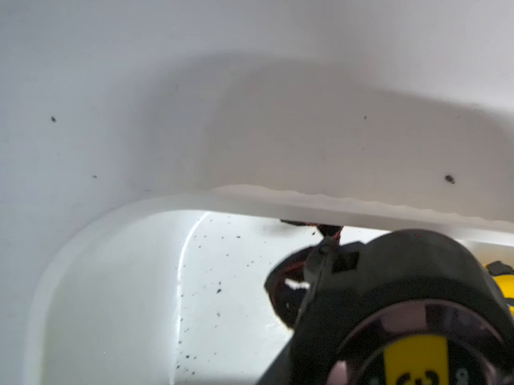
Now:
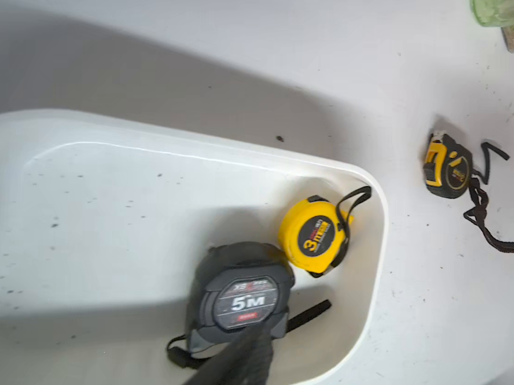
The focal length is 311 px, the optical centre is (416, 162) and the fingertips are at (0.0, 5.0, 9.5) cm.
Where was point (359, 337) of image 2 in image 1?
out of view
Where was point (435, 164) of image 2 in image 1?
out of view
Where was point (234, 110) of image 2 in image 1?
[394, 146]
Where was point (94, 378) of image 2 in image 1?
out of view
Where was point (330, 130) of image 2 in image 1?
out of view
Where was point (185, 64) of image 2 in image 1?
[339, 92]
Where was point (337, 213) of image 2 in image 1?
out of view
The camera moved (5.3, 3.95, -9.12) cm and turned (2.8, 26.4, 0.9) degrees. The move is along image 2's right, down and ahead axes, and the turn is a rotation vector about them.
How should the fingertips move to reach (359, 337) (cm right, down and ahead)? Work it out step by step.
Same point in image 1: out of view, so can't triangulate
Estimated depth ≈ 26.6 cm
Right of the camera ≈ -4.9 cm
Down from the camera ≈ 14.1 cm
From the fingertips = (right, down, depth) - fingertips = (-4.9, 14.1, 26.6) - (0.0, 5.0, 9.5) = (-4.9, 9.1, 17.1) cm
Between the fingers? no
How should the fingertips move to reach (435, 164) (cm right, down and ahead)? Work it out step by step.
Same point in image 1: out of view, so can't triangulate
Estimated depth ≈ 35.6 cm
Right of the camera = (x - centre x) * depth / focal length = (435 - 416) * 35.6 / 311 = 2.2 cm
Down from the camera = (y - centre y) * depth / focal length = (164 - 162) * 35.6 / 311 = 0.2 cm
From the fingertips = (right, down, depth) - fingertips = (2.2, 0.2, 35.6) - (0.0, 5.0, 9.5) = (2.2, -4.8, 26.1) cm
Between the fingers? no
